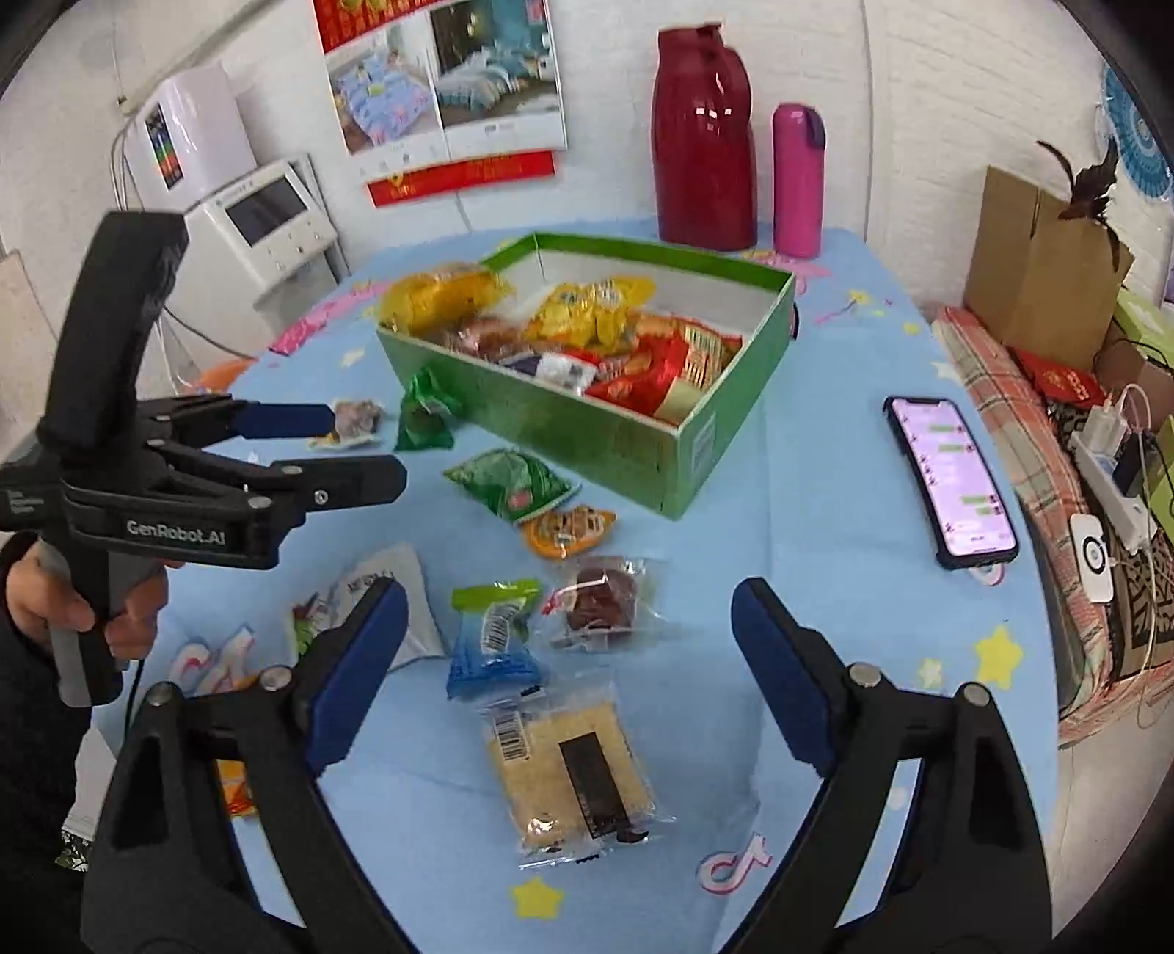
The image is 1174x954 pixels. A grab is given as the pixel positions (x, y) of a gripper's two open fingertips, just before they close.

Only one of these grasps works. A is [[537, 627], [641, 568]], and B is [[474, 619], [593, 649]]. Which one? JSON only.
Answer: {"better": "A", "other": "finger_hits_object"}

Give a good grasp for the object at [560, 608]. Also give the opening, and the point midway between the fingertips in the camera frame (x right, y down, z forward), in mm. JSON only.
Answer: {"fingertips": [[542, 663], [652, 558]], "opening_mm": 78, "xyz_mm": [17, 73, 215]}

